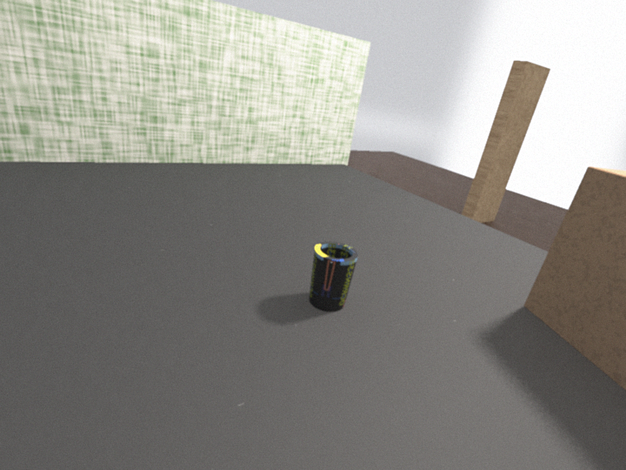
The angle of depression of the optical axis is 23°.
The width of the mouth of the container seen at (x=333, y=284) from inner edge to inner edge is 27 mm.
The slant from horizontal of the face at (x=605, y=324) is 90°.
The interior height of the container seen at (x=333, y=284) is 39 mm.
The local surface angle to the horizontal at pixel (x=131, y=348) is 0°.
